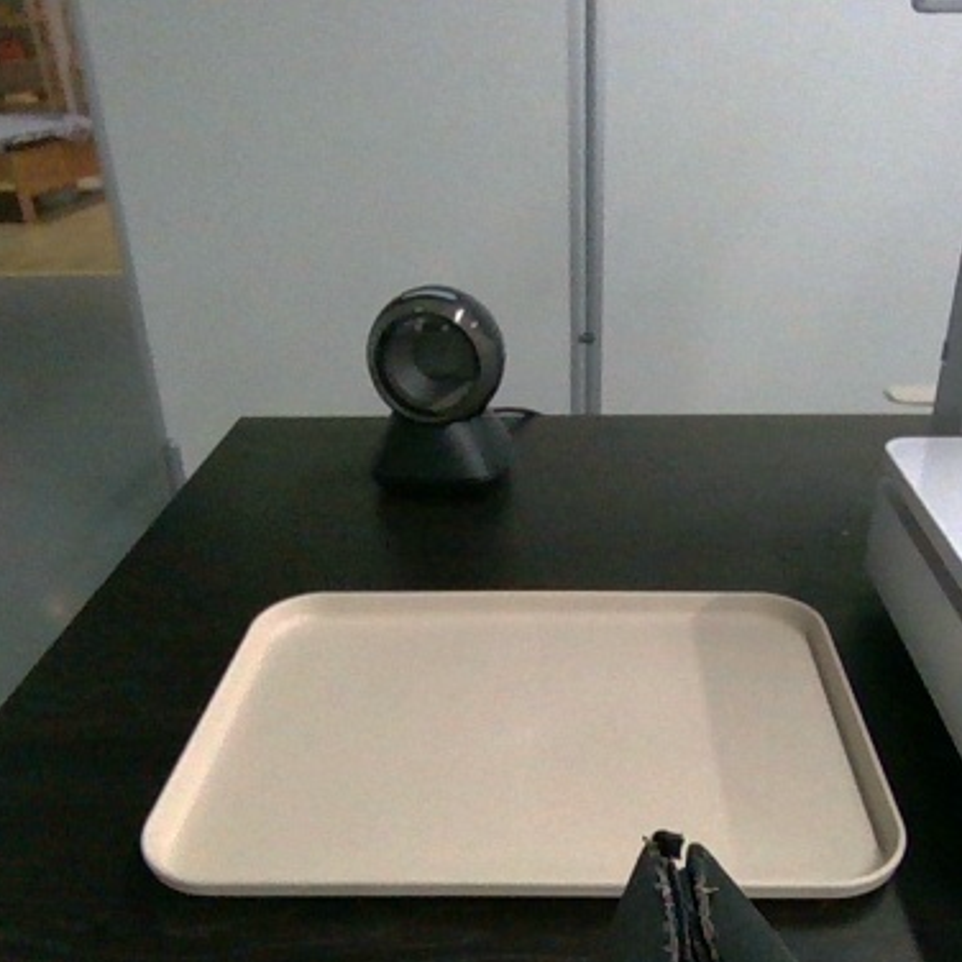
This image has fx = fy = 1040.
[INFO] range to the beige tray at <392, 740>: 479 mm
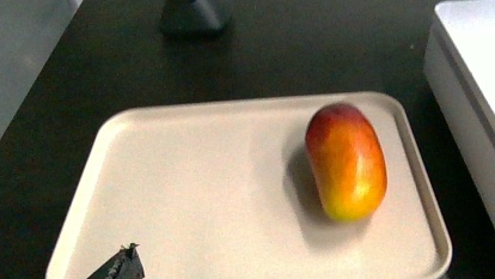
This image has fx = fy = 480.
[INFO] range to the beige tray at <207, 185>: 430 mm
